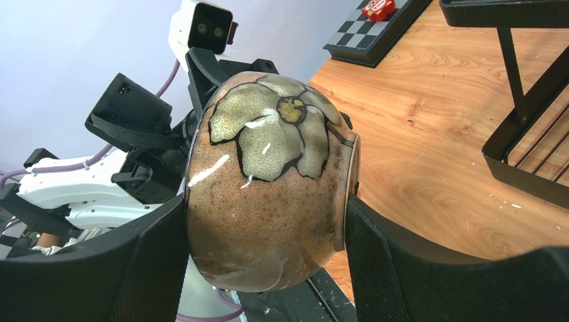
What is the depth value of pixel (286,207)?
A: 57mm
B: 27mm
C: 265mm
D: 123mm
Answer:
D
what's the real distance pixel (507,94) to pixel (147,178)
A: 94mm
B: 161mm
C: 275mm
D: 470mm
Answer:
D
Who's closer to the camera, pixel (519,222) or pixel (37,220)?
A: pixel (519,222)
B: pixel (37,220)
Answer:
A
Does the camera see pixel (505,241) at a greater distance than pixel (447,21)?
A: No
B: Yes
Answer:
B
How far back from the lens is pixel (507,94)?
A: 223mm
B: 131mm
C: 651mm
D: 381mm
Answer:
D
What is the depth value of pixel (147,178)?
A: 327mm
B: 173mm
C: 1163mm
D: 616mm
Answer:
A
